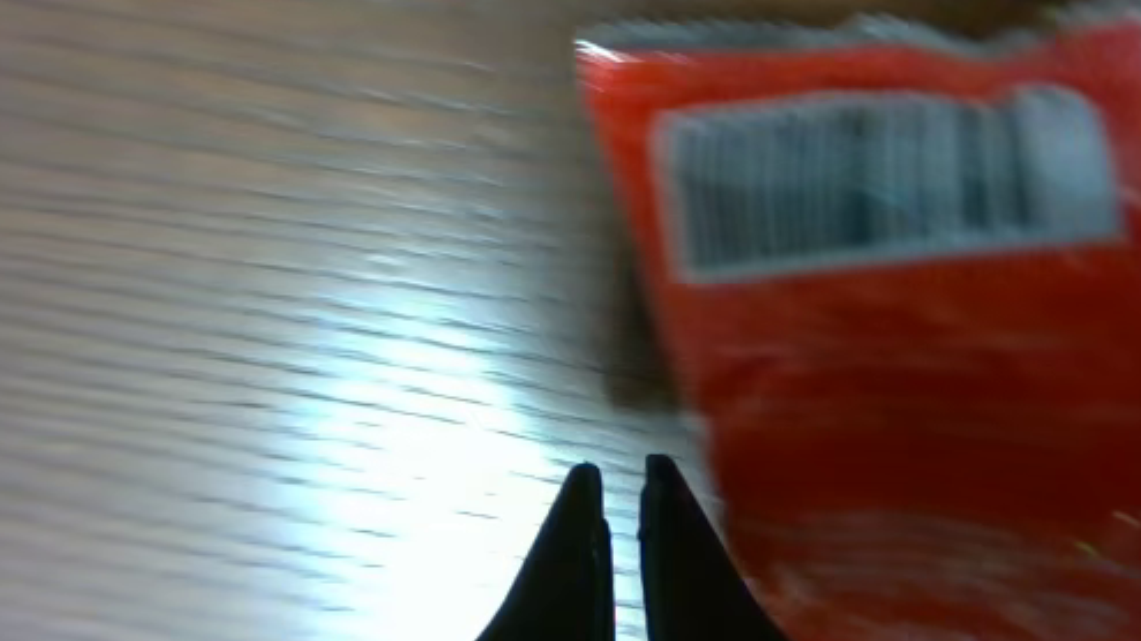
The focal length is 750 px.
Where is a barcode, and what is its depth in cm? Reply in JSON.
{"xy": [840, 178], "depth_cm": 9.0}
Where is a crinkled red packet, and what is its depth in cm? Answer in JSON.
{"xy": [994, 245], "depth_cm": 9.0}
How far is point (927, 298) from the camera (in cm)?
9.2
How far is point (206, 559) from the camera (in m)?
0.12
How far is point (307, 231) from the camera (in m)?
0.11
